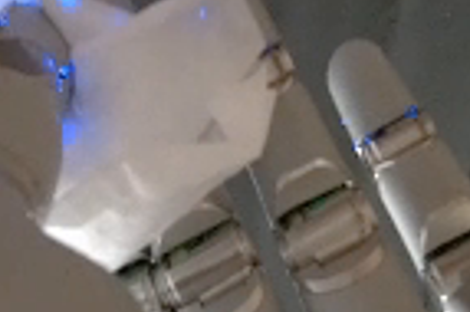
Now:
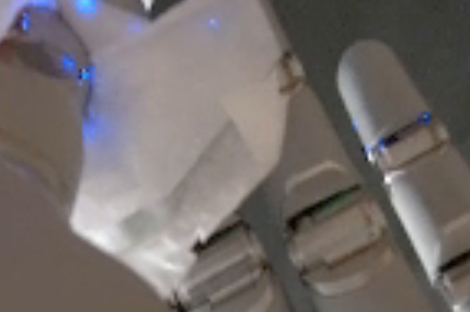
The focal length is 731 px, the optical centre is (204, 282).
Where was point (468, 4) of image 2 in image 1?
out of view
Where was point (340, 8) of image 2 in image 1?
out of view
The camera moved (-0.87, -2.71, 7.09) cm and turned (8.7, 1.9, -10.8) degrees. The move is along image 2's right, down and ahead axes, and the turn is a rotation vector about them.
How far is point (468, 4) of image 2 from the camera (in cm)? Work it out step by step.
Same point in image 1: out of view, so can't triangulate
Estimated depth: about 42.0 cm
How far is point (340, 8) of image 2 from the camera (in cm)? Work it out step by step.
Same point in image 1: out of view, so can't triangulate
Estimated depth: about 46.2 cm
